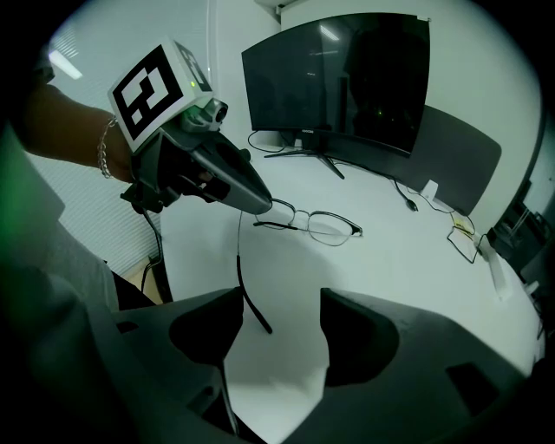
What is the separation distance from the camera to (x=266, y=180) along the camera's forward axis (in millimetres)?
359

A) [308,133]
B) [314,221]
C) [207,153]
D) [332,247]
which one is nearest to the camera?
[207,153]

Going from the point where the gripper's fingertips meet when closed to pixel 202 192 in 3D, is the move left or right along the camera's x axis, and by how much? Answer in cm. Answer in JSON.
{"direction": "left", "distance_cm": 7.1}

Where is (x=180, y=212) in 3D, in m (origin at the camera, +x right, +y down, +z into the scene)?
(-0.239, -0.026, 0.274)

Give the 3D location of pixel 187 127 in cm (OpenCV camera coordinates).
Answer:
(-7.4, -7.7, 7.9)

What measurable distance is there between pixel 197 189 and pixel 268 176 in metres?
0.28

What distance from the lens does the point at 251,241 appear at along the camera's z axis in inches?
7.97

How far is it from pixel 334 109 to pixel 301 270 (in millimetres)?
423

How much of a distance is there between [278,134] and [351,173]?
45.2 centimetres

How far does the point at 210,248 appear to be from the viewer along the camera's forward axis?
0.641 ft

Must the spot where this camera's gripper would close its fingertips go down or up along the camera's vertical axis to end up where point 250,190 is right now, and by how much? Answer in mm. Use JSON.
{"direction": "up", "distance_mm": 88}

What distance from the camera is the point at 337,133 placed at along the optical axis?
326 millimetres

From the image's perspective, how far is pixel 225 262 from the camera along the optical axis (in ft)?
0.58

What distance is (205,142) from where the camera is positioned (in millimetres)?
102

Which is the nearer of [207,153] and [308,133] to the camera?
[207,153]

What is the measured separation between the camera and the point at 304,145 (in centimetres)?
53.4

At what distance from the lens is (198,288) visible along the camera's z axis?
14.7 centimetres

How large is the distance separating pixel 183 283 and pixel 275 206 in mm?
207

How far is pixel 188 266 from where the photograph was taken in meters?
0.17

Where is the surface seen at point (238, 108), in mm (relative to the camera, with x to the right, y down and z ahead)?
(-237, -657, 593)

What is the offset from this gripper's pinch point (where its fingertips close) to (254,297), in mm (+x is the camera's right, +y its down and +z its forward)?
(-22, 32, 34)

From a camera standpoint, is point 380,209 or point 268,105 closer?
point 380,209

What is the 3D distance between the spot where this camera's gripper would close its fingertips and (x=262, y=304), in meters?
0.05

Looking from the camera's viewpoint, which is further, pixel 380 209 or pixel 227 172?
pixel 380 209

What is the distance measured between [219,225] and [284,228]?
0.12 m

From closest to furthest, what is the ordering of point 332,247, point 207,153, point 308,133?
point 207,153 < point 332,247 < point 308,133

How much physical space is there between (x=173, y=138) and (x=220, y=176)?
0.162ft
